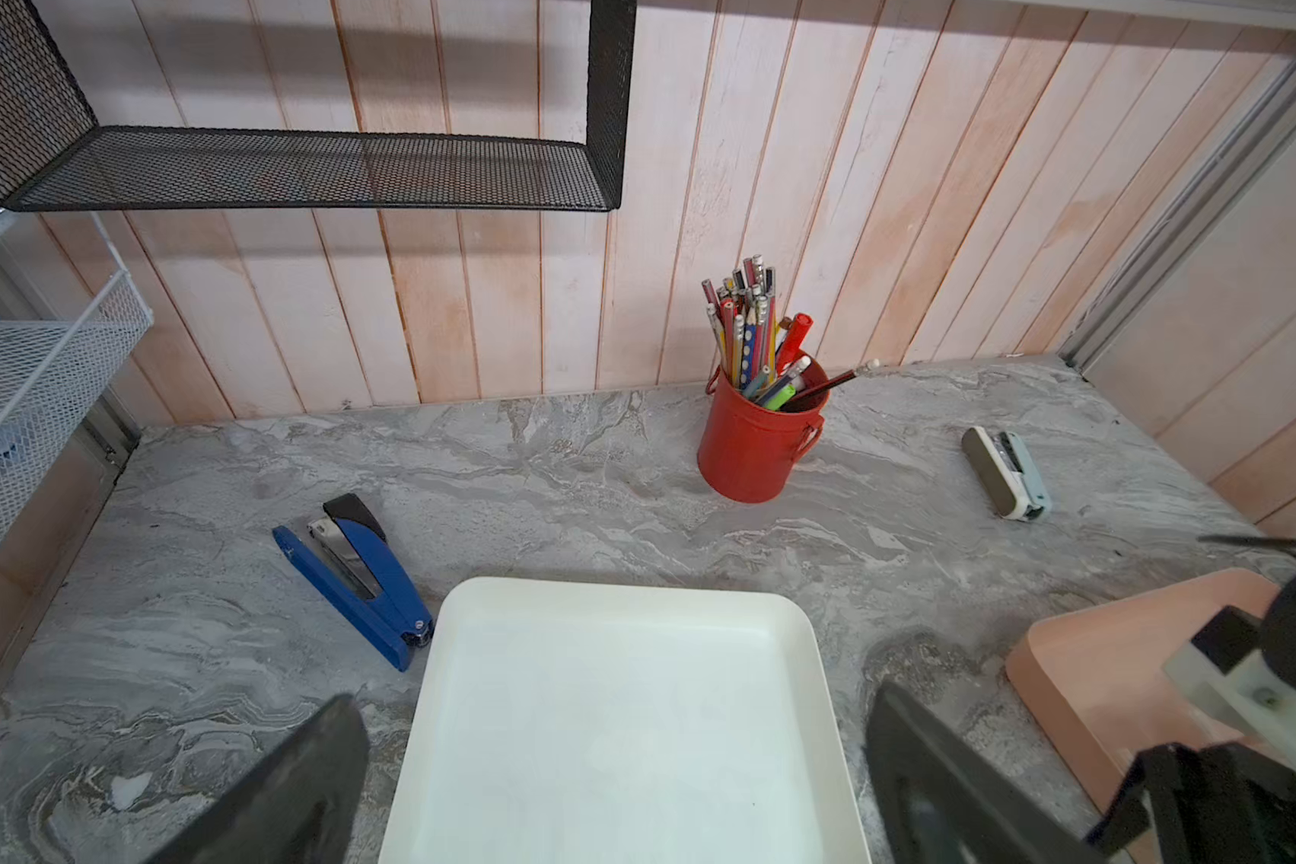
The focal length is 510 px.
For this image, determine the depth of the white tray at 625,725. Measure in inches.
13.7 in.
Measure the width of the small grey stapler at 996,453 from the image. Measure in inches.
2.2 in.
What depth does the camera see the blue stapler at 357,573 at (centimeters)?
38.7 cm.
